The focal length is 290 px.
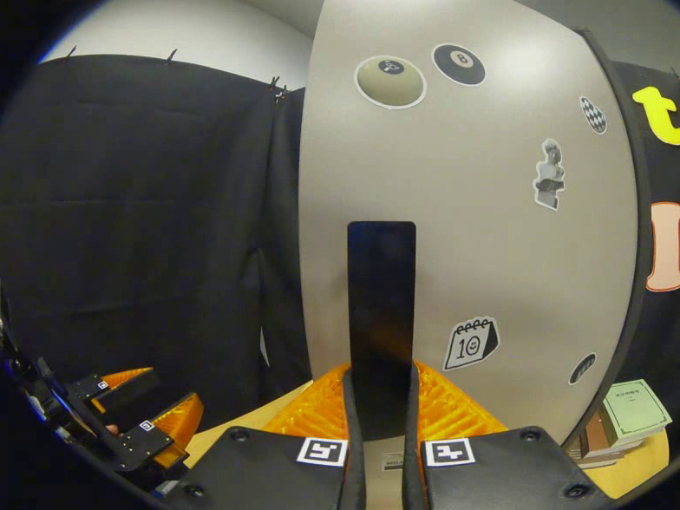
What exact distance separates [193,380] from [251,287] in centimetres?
40.3

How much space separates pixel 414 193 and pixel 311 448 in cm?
14.8

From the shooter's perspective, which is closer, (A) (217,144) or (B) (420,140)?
(B) (420,140)

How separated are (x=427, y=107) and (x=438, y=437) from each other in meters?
0.197

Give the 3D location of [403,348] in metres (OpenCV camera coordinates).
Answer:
(0.027, 0.048, 0.116)

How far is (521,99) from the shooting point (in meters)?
0.144

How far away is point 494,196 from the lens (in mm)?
153

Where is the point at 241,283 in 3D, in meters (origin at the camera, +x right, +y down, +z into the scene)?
(-0.299, 0.096, 0.793)

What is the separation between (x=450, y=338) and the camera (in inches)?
6.22

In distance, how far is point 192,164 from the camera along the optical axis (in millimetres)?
698

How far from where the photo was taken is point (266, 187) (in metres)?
0.775

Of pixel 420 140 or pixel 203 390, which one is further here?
pixel 203 390

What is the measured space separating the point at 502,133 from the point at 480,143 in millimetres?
23

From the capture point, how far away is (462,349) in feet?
0.523

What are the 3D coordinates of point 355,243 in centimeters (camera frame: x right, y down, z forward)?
(0.6, -0.5, 11.3)

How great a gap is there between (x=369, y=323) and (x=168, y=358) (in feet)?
2.770

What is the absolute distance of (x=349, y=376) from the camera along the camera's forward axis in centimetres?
11.9

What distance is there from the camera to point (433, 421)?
79 millimetres

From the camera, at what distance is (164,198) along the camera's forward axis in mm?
666

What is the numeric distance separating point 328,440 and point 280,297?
752mm

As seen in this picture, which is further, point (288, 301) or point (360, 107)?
point (288, 301)
